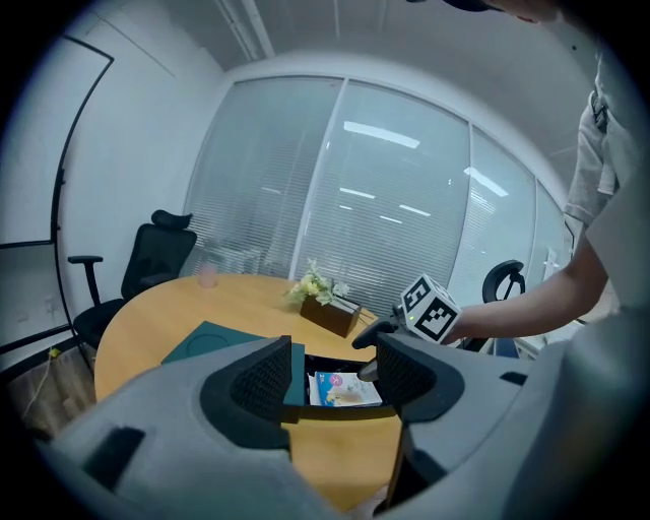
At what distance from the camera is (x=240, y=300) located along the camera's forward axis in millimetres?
543

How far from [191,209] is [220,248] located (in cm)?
44.9

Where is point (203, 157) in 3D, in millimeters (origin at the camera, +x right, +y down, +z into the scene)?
(-1015, -839, 906)

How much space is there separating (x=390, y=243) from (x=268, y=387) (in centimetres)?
96.5

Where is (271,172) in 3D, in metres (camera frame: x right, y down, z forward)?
(-0.378, -0.593, 0.911)

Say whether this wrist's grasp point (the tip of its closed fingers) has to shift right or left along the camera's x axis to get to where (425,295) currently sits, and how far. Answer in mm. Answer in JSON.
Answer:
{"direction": "right", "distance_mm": 131}

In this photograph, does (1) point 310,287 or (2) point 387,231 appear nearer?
(1) point 310,287

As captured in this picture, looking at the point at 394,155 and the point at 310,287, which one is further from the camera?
the point at 394,155

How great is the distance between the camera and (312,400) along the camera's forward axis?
8.58 inches

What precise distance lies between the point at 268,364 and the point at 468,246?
51.93 inches

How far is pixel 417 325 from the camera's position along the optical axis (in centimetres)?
18.6

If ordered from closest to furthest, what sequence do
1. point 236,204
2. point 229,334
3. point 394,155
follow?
point 229,334 → point 394,155 → point 236,204

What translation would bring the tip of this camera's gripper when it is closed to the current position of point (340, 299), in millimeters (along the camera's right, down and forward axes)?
(42, 101, 490)

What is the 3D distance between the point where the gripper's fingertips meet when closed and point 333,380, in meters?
0.266

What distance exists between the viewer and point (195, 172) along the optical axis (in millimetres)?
920

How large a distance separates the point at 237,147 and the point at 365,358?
146.5 cm

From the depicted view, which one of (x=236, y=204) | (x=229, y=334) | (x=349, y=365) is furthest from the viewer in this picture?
(x=236, y=204)

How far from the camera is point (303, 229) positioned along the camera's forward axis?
0.926 meters

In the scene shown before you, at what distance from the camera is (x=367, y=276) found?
945 millimetres

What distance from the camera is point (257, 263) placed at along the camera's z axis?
984 mm

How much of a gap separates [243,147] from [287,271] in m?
0.976

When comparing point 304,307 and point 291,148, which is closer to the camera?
point 304,307

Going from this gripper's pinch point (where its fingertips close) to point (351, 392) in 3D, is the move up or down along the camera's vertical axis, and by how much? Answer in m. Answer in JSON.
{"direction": "down", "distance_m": 0.219}

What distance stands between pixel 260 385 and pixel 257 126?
4.681 ft

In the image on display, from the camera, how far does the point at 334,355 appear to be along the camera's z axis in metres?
0.391

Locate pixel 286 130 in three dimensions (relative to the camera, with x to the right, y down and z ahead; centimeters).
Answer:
(-29.1, -91.7, 87.0)

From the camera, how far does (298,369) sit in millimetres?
245
